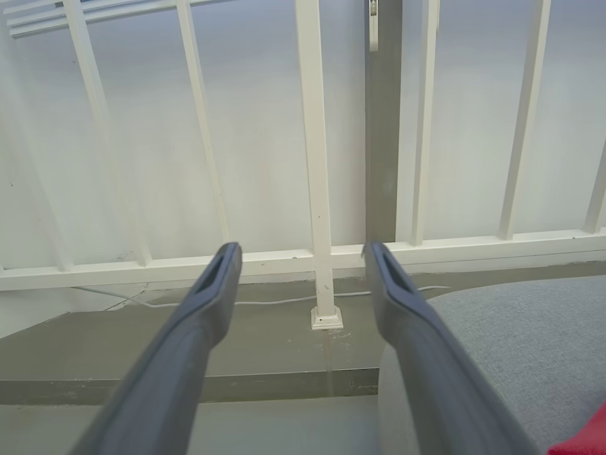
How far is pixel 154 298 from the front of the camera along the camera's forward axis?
0.896 m

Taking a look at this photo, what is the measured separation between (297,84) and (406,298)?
30.78 inches

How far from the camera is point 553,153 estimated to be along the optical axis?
0.830 m

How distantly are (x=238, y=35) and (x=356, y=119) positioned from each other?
0.360 metres

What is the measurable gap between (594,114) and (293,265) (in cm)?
86.8

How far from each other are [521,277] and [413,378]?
95.8 cm

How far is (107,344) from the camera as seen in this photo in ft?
2.355

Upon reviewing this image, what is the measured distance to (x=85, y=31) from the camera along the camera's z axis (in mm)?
516

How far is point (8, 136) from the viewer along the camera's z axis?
1.849 ft

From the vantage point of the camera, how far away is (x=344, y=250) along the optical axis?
680mm

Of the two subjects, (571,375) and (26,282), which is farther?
(26,282)

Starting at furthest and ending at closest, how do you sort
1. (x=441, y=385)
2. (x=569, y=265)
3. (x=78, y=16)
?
(x=569, y=265) > (x=78, y=16) > (x=441, y=385)

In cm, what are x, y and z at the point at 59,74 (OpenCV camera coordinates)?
(-61.1, -38.4, 72.7)

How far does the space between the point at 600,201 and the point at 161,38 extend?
1036mm

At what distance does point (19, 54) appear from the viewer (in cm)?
69.3

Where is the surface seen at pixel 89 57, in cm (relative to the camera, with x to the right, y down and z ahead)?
(-38.5, -30.8, 52.7)

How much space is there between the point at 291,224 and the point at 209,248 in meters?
0.263

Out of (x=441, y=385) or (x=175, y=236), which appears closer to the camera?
(x=441, y=385)

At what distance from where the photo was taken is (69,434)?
0.583 m

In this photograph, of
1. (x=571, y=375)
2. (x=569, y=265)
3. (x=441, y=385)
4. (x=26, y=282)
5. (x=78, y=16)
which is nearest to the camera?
(x=441, y=385)

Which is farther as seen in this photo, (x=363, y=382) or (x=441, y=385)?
(x=363, y=382)

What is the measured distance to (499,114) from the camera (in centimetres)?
78.9

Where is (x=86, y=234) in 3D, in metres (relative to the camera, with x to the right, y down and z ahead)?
(-0.655, 0.022, 0.898)
